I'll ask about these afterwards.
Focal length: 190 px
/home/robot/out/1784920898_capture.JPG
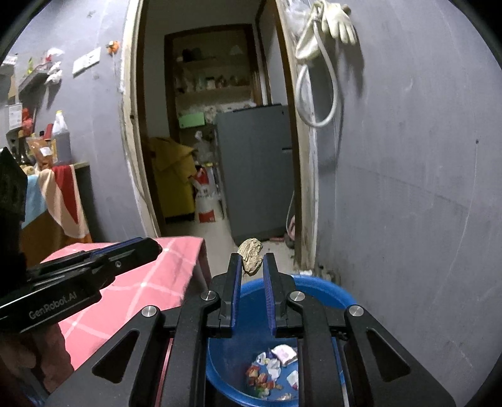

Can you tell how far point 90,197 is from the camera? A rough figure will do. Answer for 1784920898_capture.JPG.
26 in.
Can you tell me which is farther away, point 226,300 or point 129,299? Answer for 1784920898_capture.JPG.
Point 129,299.
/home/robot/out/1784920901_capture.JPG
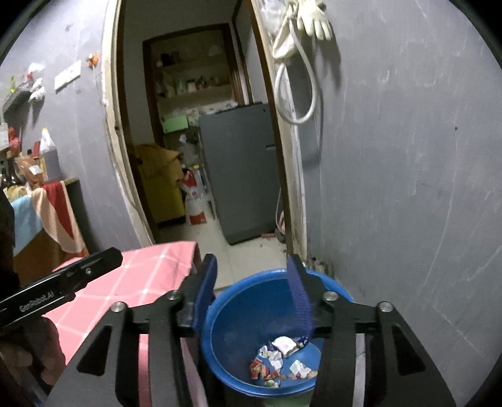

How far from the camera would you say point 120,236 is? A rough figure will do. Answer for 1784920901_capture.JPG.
28 in.
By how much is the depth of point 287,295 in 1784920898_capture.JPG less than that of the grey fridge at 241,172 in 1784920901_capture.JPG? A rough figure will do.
41 in.
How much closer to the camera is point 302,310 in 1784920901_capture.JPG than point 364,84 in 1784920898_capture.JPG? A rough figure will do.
14 in.
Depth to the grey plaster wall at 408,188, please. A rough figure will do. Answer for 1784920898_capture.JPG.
15 in.
